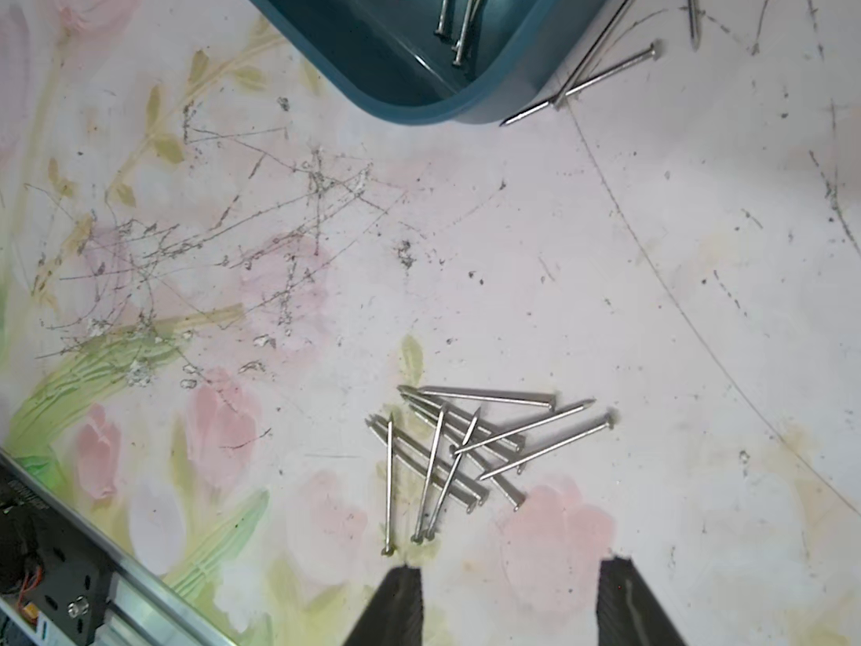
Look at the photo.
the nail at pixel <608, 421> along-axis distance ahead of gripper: 5.0 in
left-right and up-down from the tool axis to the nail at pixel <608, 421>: right 1.8 in, then down 2.7 in
